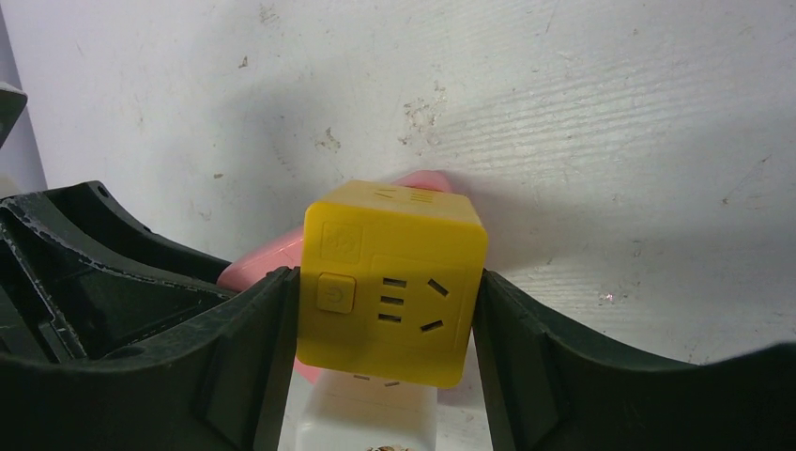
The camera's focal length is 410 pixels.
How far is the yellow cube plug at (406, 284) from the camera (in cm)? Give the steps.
Physical size ≈ 5.8 cm
Endpoints: (300, 268), (476, 296)
Apparent size = √((476 - 300)² + (296 - 268)²) = 178 px
Distance = focal length × physical size / apparent size = 410 × 5.8 / 178 = 13.4 cm
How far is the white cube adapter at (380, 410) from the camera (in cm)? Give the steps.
Physical size ≈ 5.5 cm
Endpoints: (303, 410), (436, 410)
Apparent size = 436 - 303 = 133 px
Distance = focal length × physical size / apparent size = 410 × 5.5 / 133 = 17.0 cm
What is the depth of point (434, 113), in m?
0.21
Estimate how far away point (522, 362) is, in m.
0.09
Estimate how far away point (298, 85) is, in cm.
26.4
